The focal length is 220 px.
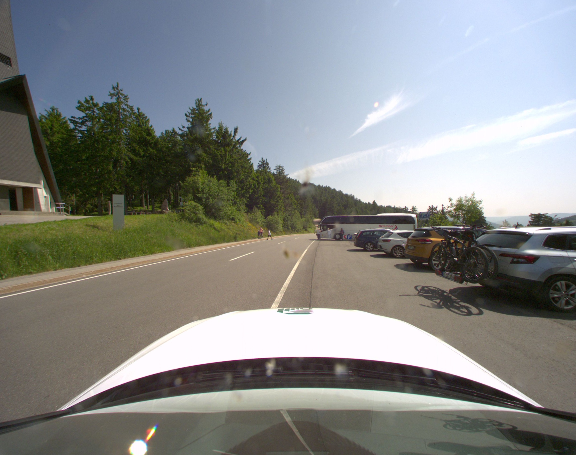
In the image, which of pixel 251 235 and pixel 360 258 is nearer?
pixel 360 258

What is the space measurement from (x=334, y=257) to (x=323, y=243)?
1077cm

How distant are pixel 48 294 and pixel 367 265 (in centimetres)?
975

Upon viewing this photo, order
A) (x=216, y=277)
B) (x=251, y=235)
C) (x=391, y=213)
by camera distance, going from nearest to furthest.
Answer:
(x=216, y=277) → (x=391, y=213) → (x=251, y=235)

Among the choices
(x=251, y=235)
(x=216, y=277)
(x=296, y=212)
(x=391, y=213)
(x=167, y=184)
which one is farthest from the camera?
(x=296, y=212)

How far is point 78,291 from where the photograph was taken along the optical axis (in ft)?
18.2

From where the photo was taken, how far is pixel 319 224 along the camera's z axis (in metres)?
30.7

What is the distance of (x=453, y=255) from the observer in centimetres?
490

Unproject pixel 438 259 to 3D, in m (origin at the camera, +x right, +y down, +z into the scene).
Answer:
(3.92, 0.88, 5.78)

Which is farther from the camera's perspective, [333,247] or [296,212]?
[296,212]

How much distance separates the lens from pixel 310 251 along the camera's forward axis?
1445 cm

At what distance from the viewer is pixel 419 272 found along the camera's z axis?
24.3 feet

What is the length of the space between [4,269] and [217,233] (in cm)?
1689

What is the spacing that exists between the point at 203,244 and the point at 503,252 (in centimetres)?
1970

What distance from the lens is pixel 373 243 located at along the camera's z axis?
14.6 meters

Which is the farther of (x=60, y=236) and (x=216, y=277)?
(x=60, y=236)

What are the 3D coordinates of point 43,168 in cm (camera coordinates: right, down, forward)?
(-3063, -705, 2652)

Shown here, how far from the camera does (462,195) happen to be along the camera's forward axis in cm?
1836

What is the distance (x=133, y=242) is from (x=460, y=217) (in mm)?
24443

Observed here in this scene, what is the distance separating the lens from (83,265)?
968 cm

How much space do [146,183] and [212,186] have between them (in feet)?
99.4

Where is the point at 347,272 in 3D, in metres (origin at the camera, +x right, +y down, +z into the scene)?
(1.89, 1.54, 7.35)

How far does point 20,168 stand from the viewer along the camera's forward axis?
2112 centimetres
